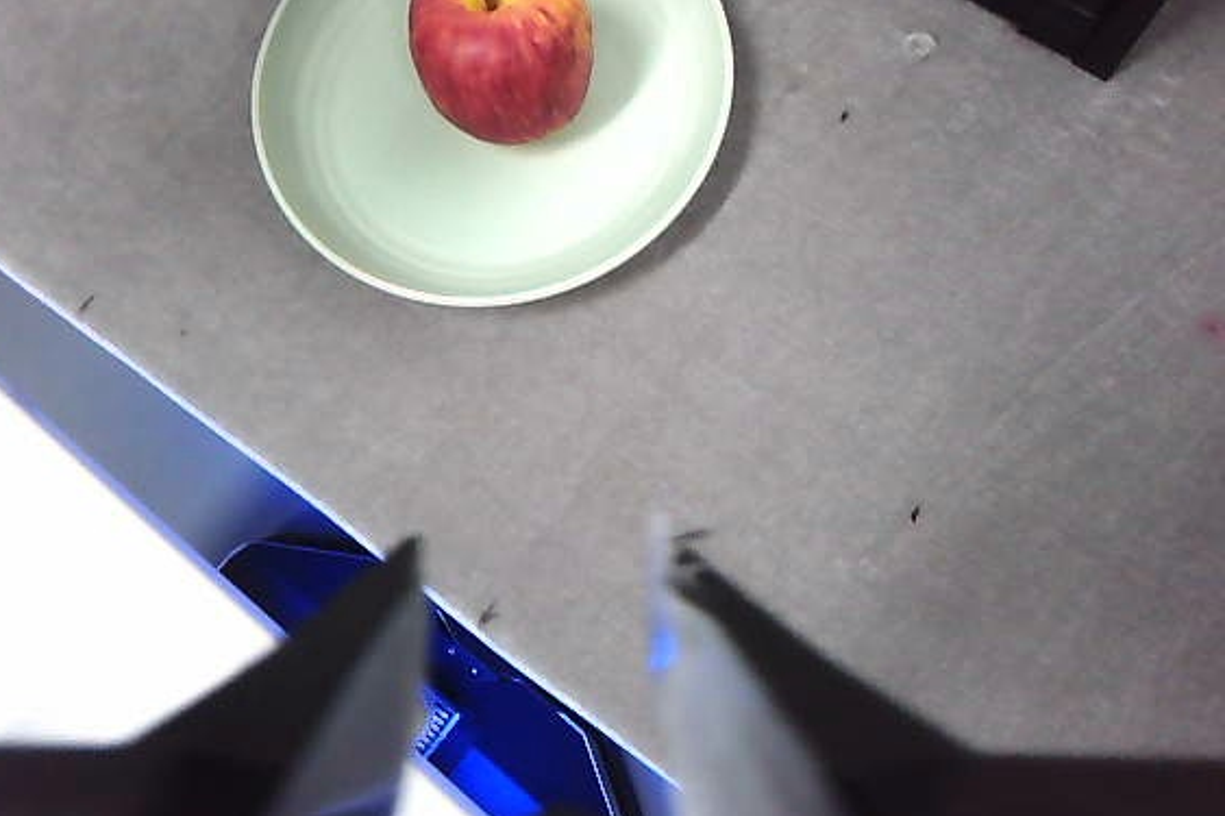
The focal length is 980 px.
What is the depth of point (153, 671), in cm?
37.7
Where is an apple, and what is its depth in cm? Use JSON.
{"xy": [497, 11], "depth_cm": 36.1}
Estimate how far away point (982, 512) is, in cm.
36.1
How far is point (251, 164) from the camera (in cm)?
43.5
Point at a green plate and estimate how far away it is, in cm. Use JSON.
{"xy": [434, 214], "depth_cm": 41.4}
